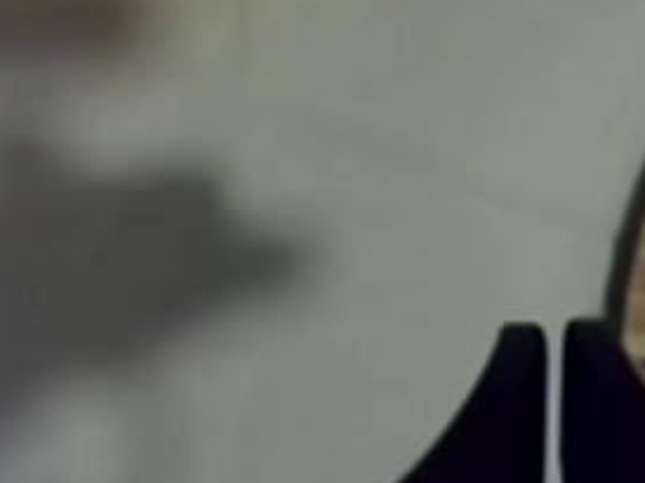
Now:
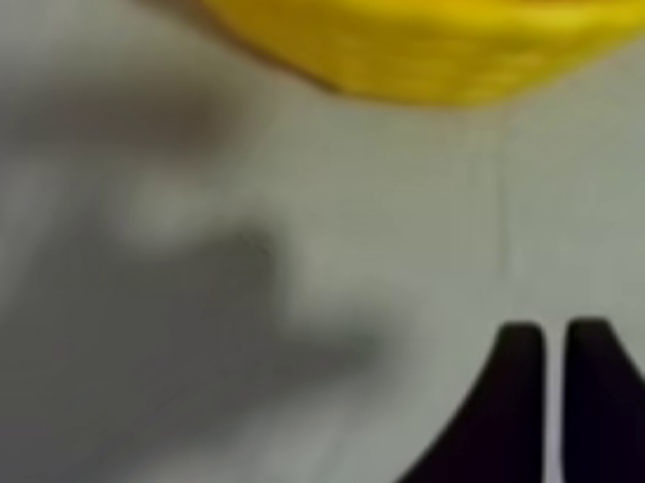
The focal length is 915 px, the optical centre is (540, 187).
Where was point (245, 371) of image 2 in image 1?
[11, 181]
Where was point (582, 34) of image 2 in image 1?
out of view
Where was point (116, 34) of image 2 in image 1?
out of view
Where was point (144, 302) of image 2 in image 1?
out of view
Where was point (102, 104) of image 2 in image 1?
out of view
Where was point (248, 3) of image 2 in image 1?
out of view
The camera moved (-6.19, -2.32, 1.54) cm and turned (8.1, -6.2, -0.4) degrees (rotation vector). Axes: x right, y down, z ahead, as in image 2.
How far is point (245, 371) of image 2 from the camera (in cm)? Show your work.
Match in image 1: (11, 181)
Lens distortion: too large to triangulate
Depth ≈ 30.0 cm
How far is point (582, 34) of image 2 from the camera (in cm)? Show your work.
Match in image 1: out of view, so can't triangulate
Depth ≈ 23.3 cm
